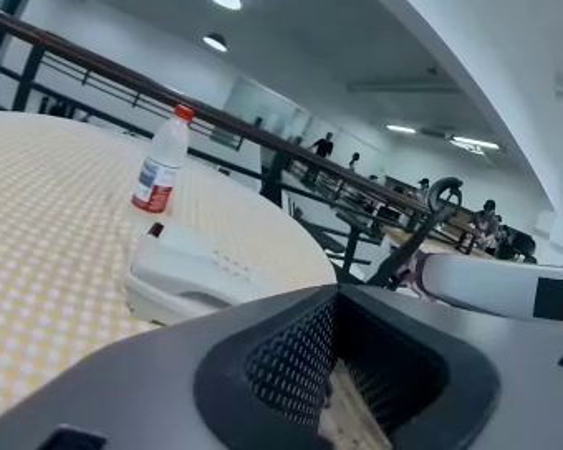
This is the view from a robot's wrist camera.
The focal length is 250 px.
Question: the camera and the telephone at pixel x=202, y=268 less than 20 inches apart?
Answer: Yes

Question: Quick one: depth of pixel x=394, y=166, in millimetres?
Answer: ~5827 millimetres

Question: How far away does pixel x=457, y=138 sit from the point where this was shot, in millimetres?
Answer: ~4295 millimetres

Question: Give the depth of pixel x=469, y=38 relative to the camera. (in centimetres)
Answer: ~125.1 centimetres

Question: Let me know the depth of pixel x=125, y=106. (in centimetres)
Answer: ~550.1 centimetres

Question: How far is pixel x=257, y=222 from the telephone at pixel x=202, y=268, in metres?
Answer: ~0.445 metres

